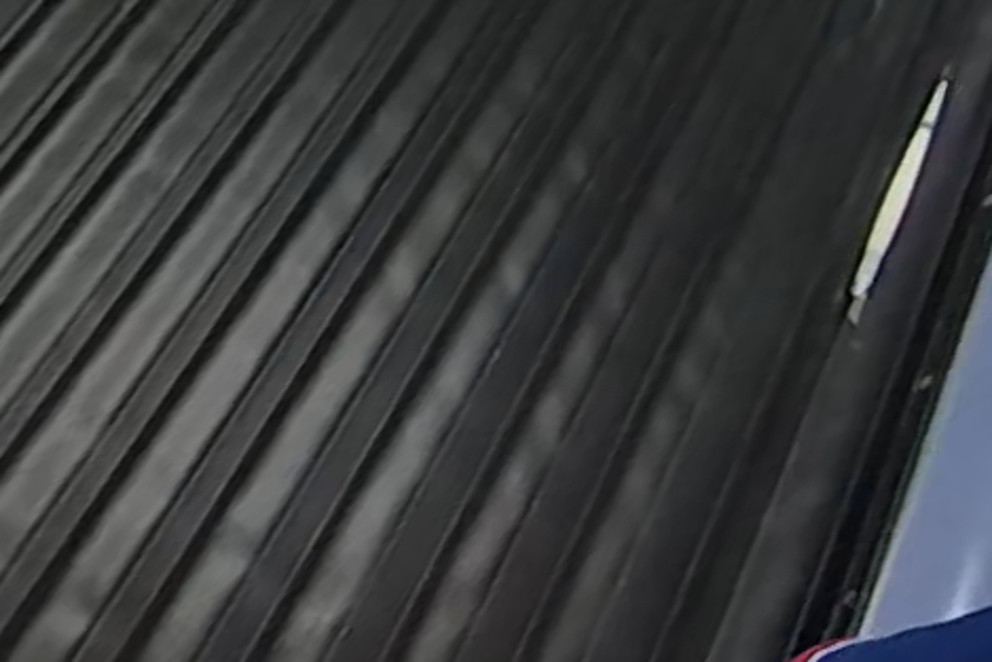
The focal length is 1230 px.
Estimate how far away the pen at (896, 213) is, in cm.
60.2
